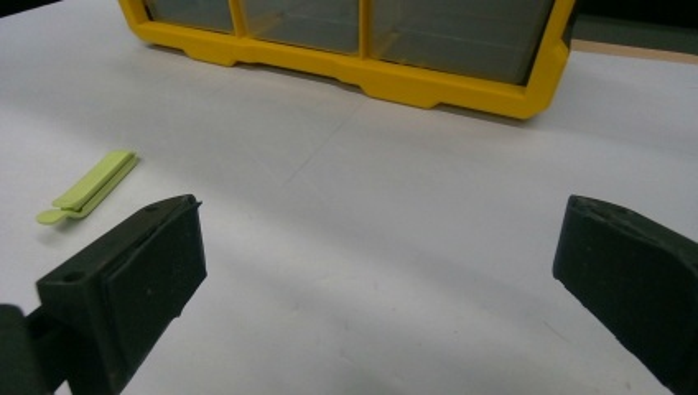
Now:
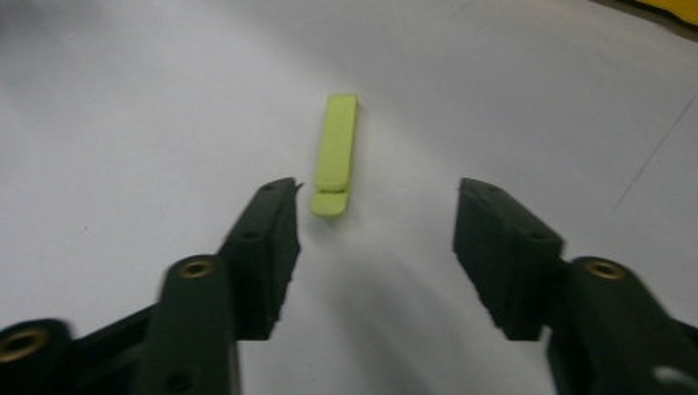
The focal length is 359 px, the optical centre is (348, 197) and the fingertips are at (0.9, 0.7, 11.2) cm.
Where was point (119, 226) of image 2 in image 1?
out of view
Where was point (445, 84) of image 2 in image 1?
[192, 136]
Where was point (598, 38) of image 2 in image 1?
[298, 97]
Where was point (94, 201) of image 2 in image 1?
out of view
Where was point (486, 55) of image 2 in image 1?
[224, 116]
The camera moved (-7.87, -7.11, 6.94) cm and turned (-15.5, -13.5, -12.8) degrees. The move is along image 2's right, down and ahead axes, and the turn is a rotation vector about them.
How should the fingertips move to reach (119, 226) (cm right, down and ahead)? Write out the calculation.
Match in image 1: out of view, so can't triangulate
Estimated depth ≈ 14.2 cm
Right of the camera = (x − centre x) × depth ÷ focal length = (119 − 348) × 14.2 ÷ 359 = -9.1 cm
Down from the camera = (y − centre y) × depth ÷ focal length = (226 − 197) × 14.2 ÷ 359 = 1.1 cm
Offset = (right, down, depth) − fingertips = (-9.1, 1.1, 14.2) − (0.9, 0.7, 11.2) = (-10.0, 0.4, 3.0) cm
If I closed now, would that point be between the fingertips? no
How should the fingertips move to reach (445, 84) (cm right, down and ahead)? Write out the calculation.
Match in image 1: (192, 136)
Lens distortion: small
Corrected for the turn = (192, 136) rotated by (15.5, 13.5, 12.8) degrees = (303, 11)
Parallax in x = 303 − 445 = -142 px
Pixels from centre = 303 − 348 = -45 px
Depth = (focal length × move right − pixels from centre × move ahead) ÷ parallax = (359 × (-7.87) − (-45) × 6.94) ÷ (-142) = (-2825.33 − (-312.3)) ÷ (-142) = -2513.03 ÷ (-142) = 17.7 cm
Right of the camera = (x − centre x) × depth ÷ focal length = (445 − 348) × 17.7 ÷ 359 = 4.8 cm
Down from the camera = (y − centre y) × depth ÷ focal length = (84 − 197) × 17.7 ÷ 359 = -5.6 cm
Offset = (right, down, depth) − fingertips = (4.8, -5.6, 17.7) − (0.9, 0.7, 11.2) = (3.9, -6.3, 6.5) cm
If I closed now, would that point be between the fingertips? no
